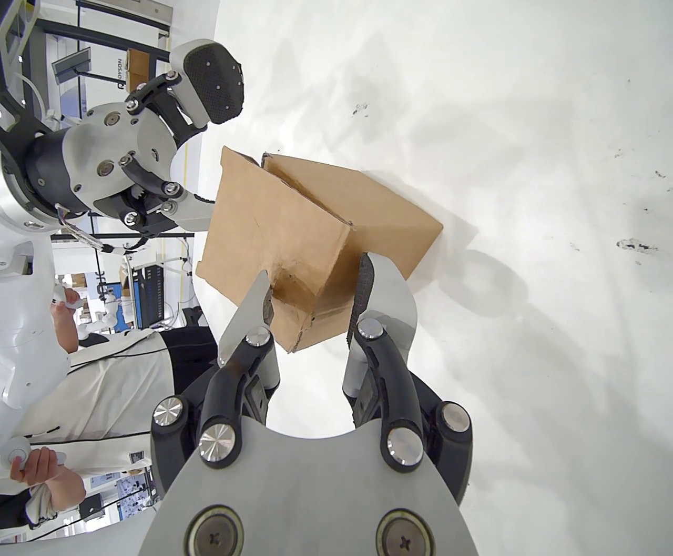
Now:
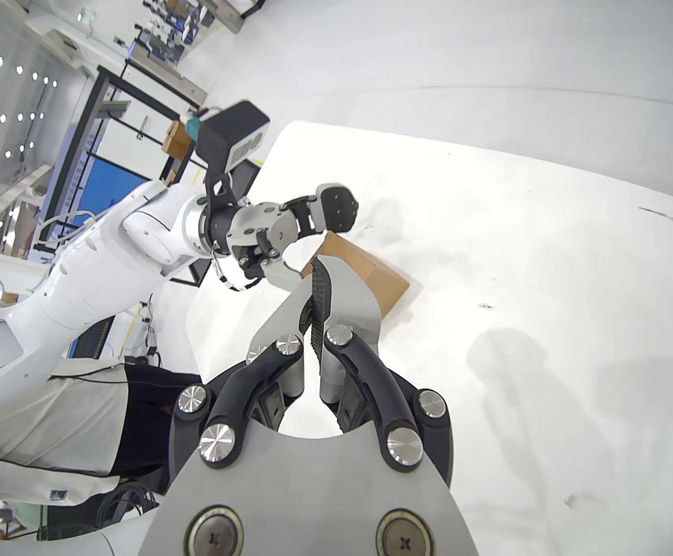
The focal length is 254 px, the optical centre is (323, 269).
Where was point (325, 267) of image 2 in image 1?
moved
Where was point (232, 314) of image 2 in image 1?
hidden
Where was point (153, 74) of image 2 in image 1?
[109, 7]
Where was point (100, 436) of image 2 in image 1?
[155, 401]
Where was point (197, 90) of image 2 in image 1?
[161, 7]
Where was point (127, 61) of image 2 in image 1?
[78, 3]
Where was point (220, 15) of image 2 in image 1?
out of view
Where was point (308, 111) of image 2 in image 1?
out of view
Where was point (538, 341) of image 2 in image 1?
out of view
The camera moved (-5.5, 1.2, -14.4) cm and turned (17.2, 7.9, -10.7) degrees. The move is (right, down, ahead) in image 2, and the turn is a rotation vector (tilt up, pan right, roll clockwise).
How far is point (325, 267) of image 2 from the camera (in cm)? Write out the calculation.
In image 1: it moved, so can't triangulate
Depth by eye ≈ 11.3 cm
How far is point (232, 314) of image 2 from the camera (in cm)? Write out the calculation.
In image 1: hidden, so can't triangulate
Depth by eye ≈ 54.0 cm
